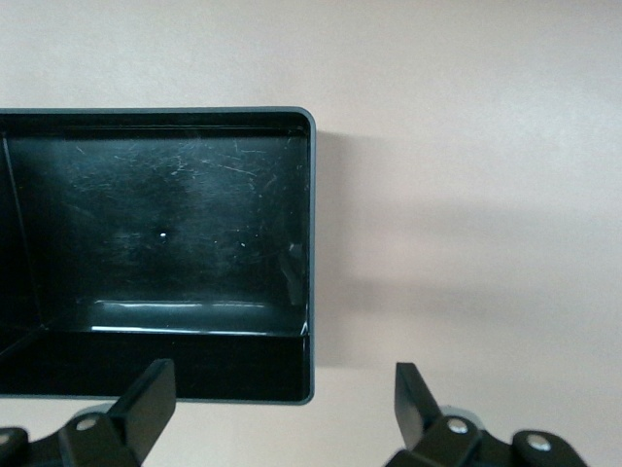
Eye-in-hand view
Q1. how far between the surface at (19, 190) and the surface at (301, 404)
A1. Close to 0.36 m.

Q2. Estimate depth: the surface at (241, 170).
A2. Estimated at 0.37 m.

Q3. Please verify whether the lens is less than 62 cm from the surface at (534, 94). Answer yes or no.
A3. yes

